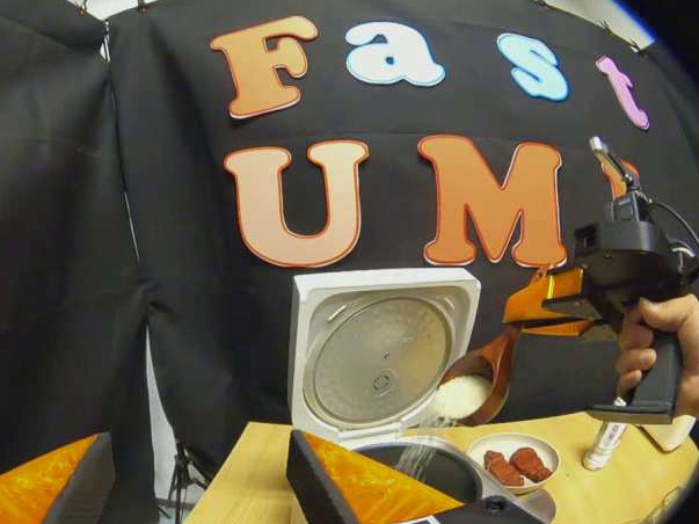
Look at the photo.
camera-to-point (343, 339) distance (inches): 17
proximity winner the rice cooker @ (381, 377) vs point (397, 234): rice cooker @ (381, 377)
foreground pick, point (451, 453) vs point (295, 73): point (451, 453)
